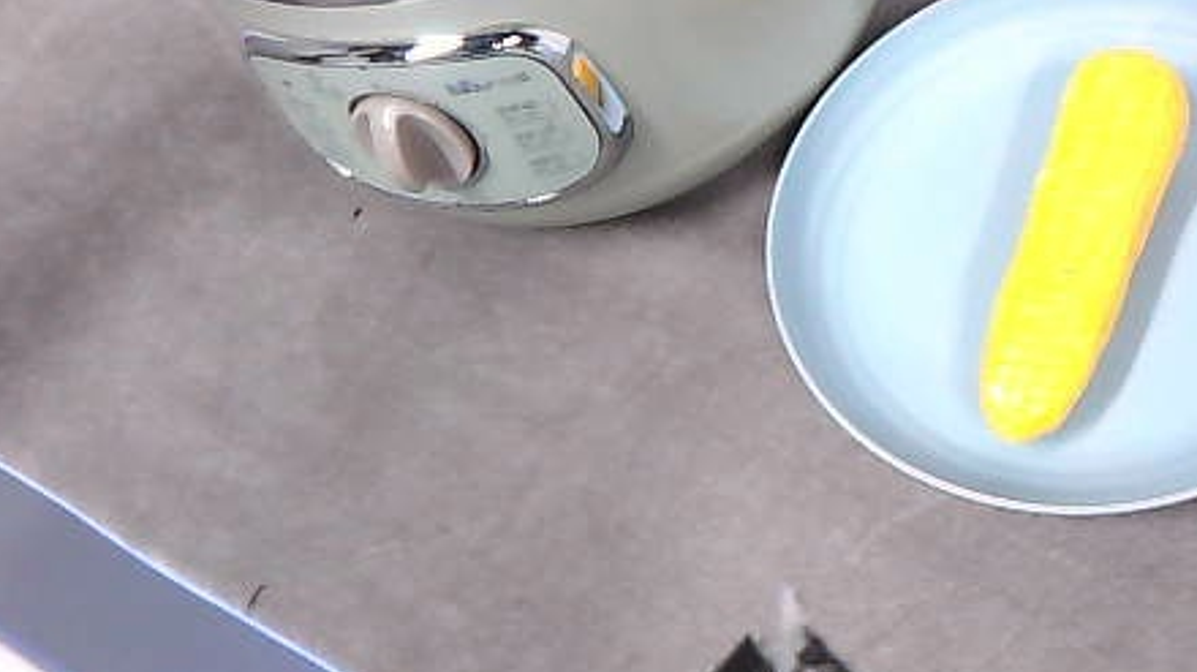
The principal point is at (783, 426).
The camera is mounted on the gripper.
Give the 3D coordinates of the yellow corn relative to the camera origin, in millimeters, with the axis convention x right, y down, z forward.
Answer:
101, -85, 372
